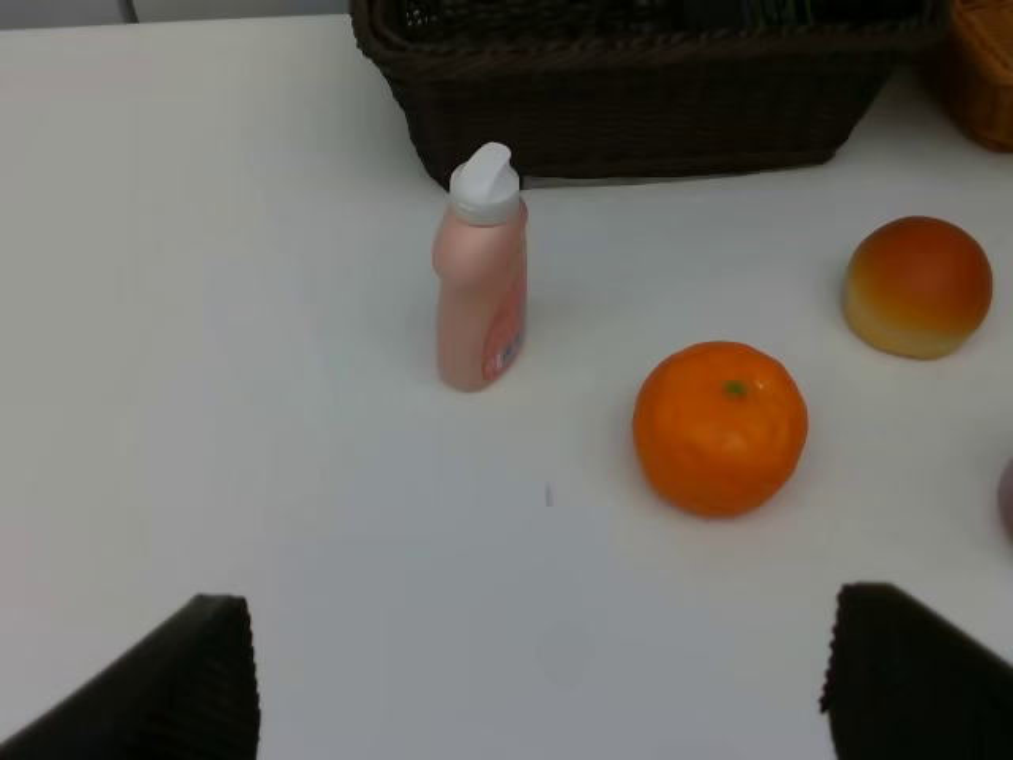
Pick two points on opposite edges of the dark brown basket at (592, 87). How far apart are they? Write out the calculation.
Real size: about 24.8 cm
Edges: (393, 93), (876, 93)
Apparent size = 876 - 393 = 483 px
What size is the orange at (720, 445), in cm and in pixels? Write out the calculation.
Real size: about 7.4 cm
Edges: (720, 342), (720, 516)
Apparent size = 516 - 342 = 174 px
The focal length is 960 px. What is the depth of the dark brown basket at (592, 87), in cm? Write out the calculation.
Distance from the camera = focal length * real size / apparent size = 960 * 24.8 / 483 = 49.3 cm
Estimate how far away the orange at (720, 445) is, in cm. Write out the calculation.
Distance from the camera = focal length * real size / apparent size = 960 * 7.4 / 174 = 40.8 cm
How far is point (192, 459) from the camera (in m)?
0.426
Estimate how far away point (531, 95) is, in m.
0.475
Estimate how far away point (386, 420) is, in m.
0.441
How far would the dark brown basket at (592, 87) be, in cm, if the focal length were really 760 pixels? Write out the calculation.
Distance from the camera = focal length * real size / apparent size = 760 * 24.8 / 483 = 39.0 cm
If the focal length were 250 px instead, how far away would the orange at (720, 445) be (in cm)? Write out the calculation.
Distance from the camera = focal length * real size / apparent size = 250 * 7.4 / 174 = 10.6 cm
